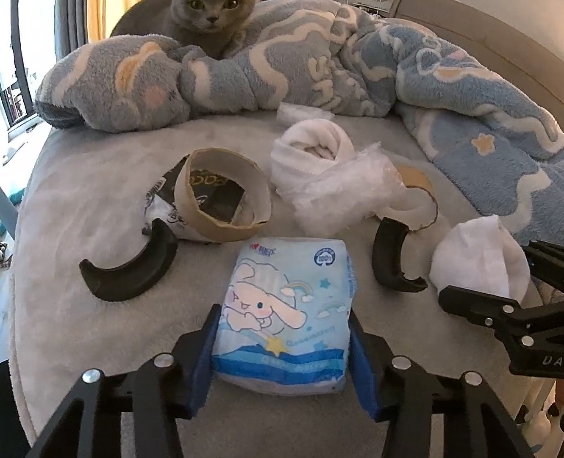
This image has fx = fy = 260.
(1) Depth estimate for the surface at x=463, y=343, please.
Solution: Close to 117 mm.
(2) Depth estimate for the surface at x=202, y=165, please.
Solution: Close to 133 mm.
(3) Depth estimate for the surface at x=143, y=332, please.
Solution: Close to 101 mm.
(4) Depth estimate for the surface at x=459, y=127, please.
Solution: Close to 252 mm.
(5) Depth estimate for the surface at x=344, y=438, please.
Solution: Close to 80 mm.
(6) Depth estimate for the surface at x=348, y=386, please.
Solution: Close to 96 mm.
